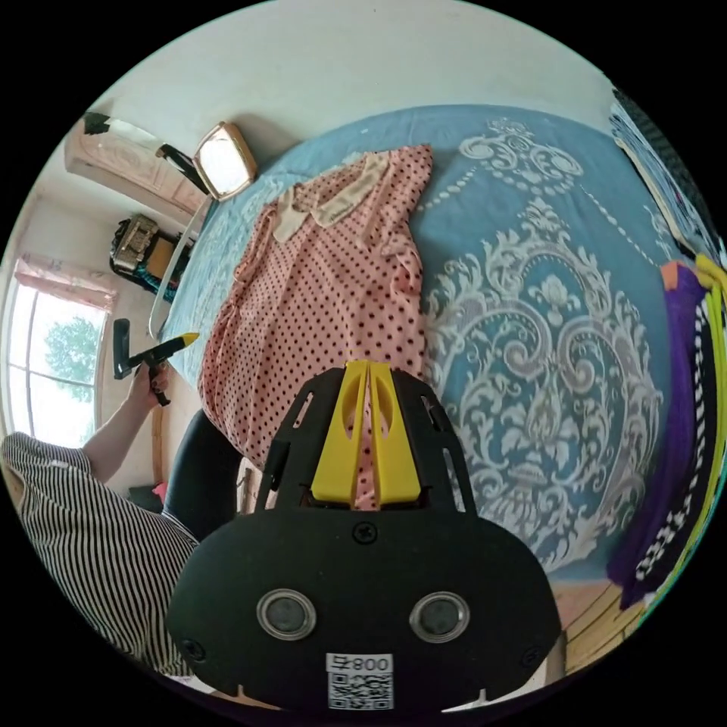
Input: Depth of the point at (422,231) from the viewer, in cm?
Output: about 23.9 cm
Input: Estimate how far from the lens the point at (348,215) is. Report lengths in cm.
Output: about 30.3 cm
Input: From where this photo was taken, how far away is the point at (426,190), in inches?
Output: about 9.7 in
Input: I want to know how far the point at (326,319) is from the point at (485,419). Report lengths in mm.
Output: about 226 mm
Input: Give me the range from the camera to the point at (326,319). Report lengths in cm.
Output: about 27.7 cm
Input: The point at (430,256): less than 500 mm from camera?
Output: yes
